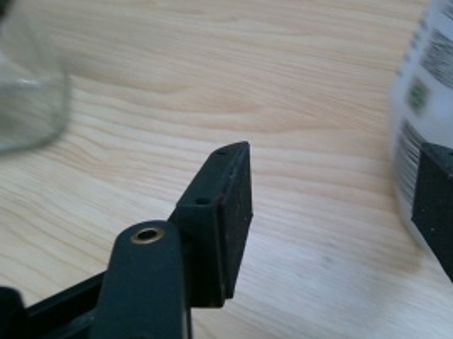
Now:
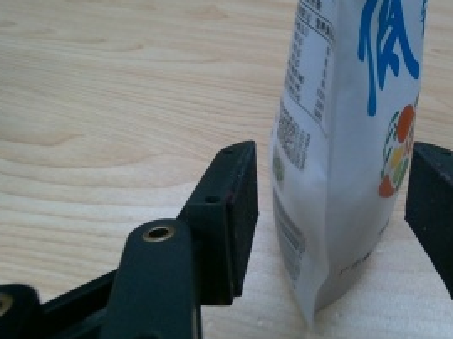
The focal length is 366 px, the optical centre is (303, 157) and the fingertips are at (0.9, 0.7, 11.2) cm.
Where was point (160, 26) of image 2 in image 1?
[249, 3]
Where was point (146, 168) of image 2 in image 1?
[254, 116]
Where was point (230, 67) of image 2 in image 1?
[319, 40]
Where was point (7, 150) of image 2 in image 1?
[128, 94]
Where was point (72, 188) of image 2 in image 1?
[191, 128]
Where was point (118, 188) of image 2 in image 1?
[231, 131]
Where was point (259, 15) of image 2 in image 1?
out of view
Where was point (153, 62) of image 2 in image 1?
[248, 32]
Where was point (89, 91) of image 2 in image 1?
[194, 52]
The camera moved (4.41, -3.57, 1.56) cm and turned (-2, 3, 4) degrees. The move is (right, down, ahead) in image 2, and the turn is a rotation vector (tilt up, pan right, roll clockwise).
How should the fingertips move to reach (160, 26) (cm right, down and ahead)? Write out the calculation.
Match in image 1: (249, 3)
Lens distortion: small
Without the rotation = (249, 3) rotated by (2, -3, -4) degrees = (217, -9)
Parallax in x = 217 - 160 = 57 px
Pixels from centre = 217 - 303 = -86 px
Depth = (focal length * move right - pixels from centre * move ahead) / parallax = (366 * 4.41 - (-86) * 1.56) / 57 = (1614.06 - (-134.16)) / 57 = 1748.22 / 57 = 30.7 cm
Right of the camera = (x - centre x) * depth / focal length = (160 - 303) * 30.7 / 366 = -12.0 cm
Down from the camera = (y - centre y) * depth / focal length = (26 - 157) * 30.7 / 366 = -11.0 cm
From the fingertips = (right, down, depth) - fingertips = (-12.0, -11.0, 30.7) - (0.9, 0.7, 11.2) = (-12.9, -11.7, 19.5) cm
Between the fingers? no
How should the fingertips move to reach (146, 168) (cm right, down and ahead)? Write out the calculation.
Match in image 1: (254, 116)
Lens distortion: small
Without the rotation = (254, 116) rotated by (2, -3, -4) degrees = (231, 107)
Parallax in x = 231 - 146 = 85 px
Pixels from centre = 231 - 303 = -72 px
Depth = (focal length * move right - pixels from centre * move ahead) / parallax = (366 * 4.41 - (-72) * 1.56) / 85 = (1614.06 - (-112.32)) / 85 = 1726.38 / 85 = 20.3 cm
Right of the camera = (x - centre x) * depth / focal length = (146 - 303) * 20.3 / 366 = -8.7 cm
Down from the camera = (y - centre y) * depth / focal length = (168 - 157) * 20.3 / 366 = 0.6 cm
From the fingertips = (right, down, depth) - fingertips = (-8.7, 0.6, 20.3) - (0.9, 0.7, 11.2) = (-9.6, -0.1, 9.1) cm
Between the fingers? no
